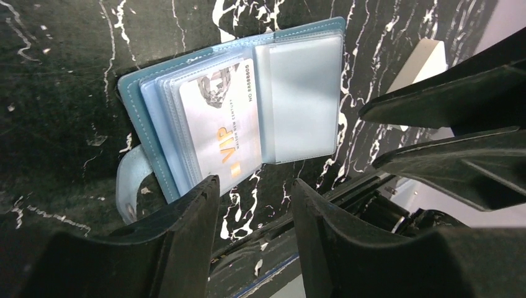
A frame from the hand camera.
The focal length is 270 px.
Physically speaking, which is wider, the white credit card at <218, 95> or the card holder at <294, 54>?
the card holder

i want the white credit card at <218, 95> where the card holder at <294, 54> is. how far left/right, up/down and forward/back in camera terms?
right by 4.8 cm, up by 3.0 cm, forward by 1.5 cm

